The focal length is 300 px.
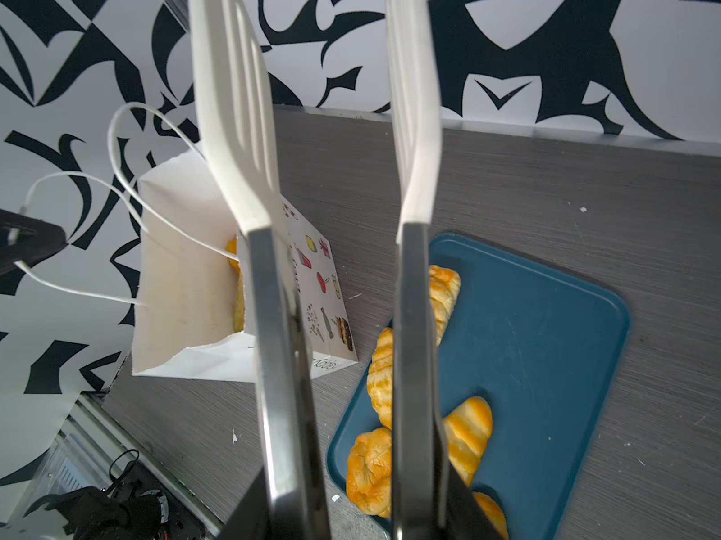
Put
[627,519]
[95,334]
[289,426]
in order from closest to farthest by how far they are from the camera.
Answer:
[289,426]
[627,519]
[95,334]

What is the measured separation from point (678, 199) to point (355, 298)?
463mm

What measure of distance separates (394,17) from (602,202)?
48.7 cm

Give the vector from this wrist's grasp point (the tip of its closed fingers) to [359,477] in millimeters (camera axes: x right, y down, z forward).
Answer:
(1, 185, 271)

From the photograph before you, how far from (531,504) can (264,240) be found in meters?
0.438

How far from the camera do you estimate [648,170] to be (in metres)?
0.429

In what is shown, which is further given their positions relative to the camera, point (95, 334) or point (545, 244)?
point (95, 334)

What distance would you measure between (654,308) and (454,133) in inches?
14.93

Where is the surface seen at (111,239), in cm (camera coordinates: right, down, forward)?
(-50.7, -5.9, 61.2)

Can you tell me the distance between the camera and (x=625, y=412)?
351mm

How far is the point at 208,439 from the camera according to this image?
505mm

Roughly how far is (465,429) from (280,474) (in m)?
0.356

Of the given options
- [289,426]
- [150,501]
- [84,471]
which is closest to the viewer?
[289,426]

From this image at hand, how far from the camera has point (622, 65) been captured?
0.389 metres

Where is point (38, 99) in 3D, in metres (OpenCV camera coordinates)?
(-0.507, -0.253, 0.475)

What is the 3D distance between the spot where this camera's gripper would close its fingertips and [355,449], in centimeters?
34.1

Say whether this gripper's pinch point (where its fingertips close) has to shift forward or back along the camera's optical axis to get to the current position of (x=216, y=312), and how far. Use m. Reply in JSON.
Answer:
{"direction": "forward", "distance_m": 0.287}

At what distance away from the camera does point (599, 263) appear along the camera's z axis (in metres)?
0.410

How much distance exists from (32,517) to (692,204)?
2.941 feet

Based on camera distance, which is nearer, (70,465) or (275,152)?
(275,152)

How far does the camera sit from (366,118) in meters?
0.644

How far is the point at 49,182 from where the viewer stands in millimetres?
511

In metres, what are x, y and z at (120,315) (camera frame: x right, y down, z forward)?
(-0.528, 0.093, 0.660)

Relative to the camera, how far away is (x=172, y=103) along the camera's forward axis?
0.643m

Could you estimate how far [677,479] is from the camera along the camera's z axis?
0.321m

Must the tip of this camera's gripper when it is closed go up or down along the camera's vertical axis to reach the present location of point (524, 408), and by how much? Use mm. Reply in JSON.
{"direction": "down", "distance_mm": 111}

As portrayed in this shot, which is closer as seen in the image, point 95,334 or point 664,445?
point 664,445
